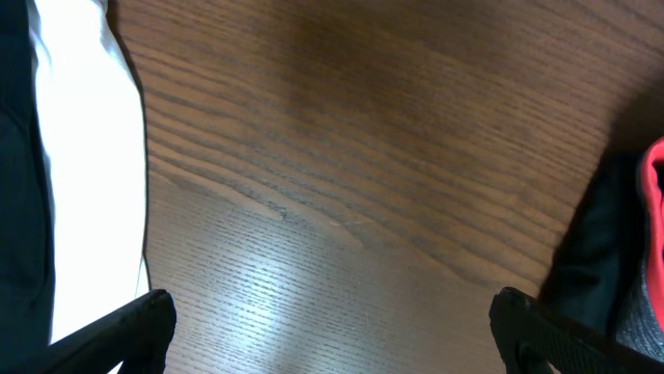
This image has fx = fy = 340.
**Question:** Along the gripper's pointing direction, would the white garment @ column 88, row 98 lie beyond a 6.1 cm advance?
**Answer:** yes

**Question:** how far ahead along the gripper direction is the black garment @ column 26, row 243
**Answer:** about 11 cm

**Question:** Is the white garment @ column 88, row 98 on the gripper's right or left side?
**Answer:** left

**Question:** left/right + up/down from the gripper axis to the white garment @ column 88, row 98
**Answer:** left by 15 cm and up by 3 cm

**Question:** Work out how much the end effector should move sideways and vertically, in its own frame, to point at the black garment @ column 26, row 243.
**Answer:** left by 20 cm and down by 6 cm

